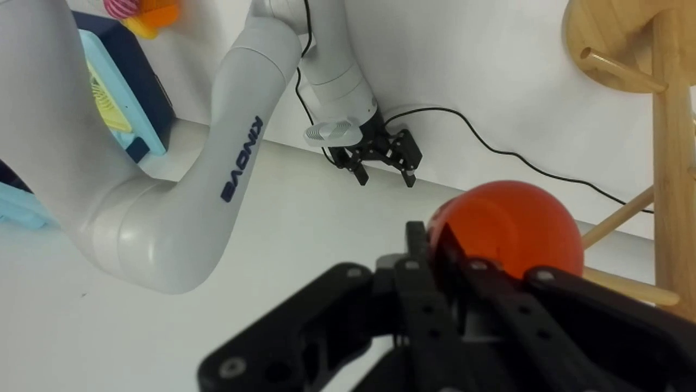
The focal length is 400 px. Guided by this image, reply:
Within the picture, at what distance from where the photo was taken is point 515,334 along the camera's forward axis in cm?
9.0

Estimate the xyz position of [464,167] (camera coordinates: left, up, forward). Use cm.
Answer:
(-17.8, 4.5, 61.8)

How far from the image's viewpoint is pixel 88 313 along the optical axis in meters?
0.61

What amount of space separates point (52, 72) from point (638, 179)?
62.2 cm

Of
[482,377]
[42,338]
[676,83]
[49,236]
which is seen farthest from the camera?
[49,236]

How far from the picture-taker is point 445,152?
0.61m

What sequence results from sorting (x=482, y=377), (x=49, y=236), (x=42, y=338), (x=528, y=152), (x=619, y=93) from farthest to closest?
(x=49, y=236) > (x=42, y=338) > (x=528, y=152) > (x=619, y=93) > (x=482, y=377)

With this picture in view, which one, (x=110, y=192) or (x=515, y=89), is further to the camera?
(x=515, y=89)

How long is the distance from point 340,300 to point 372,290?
1.4cm

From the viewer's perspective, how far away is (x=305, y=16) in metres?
0.45

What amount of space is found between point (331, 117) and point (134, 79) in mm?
390

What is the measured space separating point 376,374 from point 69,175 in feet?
0.99

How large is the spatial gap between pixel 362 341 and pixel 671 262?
0.670 ft

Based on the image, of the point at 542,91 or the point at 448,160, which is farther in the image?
the point at 448,160

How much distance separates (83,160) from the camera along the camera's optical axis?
29.9 cm

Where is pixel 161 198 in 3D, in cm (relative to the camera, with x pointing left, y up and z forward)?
(14.7, -0.2, 31.3)

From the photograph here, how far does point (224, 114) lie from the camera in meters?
0.37

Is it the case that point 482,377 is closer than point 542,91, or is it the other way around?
point 482,377

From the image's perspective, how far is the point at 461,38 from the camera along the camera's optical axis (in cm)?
46.8

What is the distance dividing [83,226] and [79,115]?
0.09 meters

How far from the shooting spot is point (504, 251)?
176 millimetres

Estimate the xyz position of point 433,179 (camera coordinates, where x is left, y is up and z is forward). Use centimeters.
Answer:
(-14.0, 2.9, 66.5)

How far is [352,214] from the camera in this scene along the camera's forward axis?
0.66 metres
